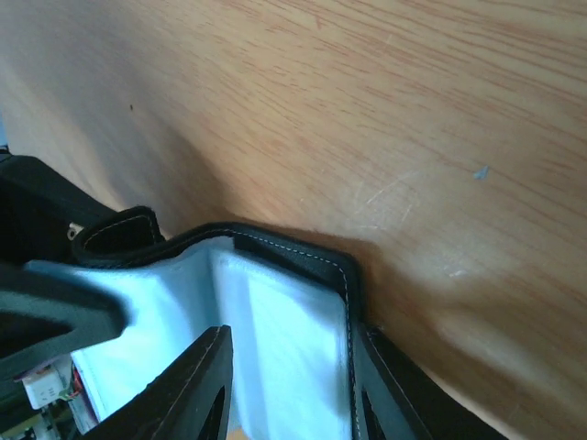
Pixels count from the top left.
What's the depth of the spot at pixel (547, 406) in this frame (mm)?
73 mm.
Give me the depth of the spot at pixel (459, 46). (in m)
0.067 m.
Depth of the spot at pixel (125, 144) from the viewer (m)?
0.190 m.
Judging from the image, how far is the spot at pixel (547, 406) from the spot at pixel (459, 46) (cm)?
7.4 cm.
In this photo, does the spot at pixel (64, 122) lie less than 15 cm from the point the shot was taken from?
No.
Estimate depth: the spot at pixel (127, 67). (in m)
0.165 m.
